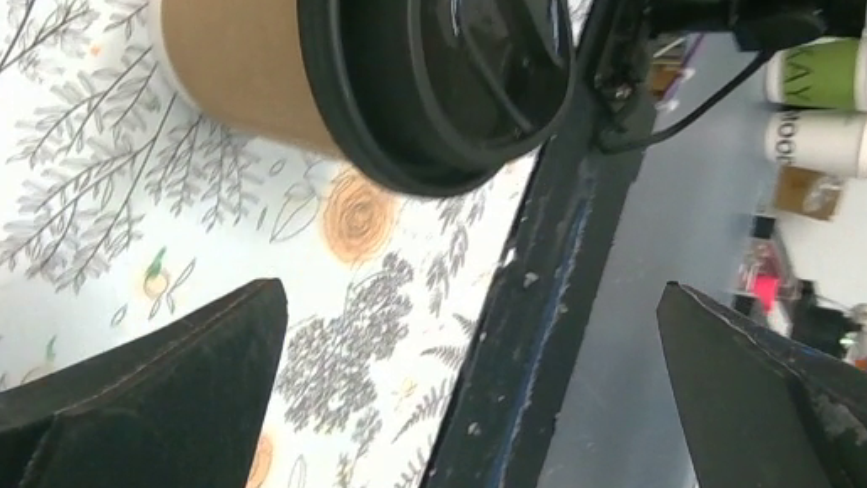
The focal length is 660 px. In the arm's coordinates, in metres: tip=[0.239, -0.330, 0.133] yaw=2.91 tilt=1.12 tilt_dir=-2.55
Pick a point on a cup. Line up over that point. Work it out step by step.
Cup: pixel (357, 2)
Going straight down, the gripper lands at: (192, 240)
Error right in the image ≈ -0.019 m, ignoring height (the point only appears right of the landing spot because of the viewpoint)
Error up in the image ≈ 0.063 m
Image right, in the arm's axes = (cos(yaw), sin(yaw)) = (cos(2.91), sin(2.91)) = (-0.973, 0.230)
Image up, in the arm's axes = (-sin(yaw), cos(yaw)) = (-0.230, -0.973)
Move = error right × image right + error up × image up = -0.019 × (-0.973, 0.230) + 0.063 × (-0.230, -0.973) = (0.004, -0.066) m
Target = tip + move = (0.239, -0.330) + (0.004, -0.066) = (0.243, -0.396) m
Distance to move = √(0.004² + (-0.066)²) = 0.066 m
Lined up to begin with (within 0.02 m)? 0.066 ≥ 0.02, so no
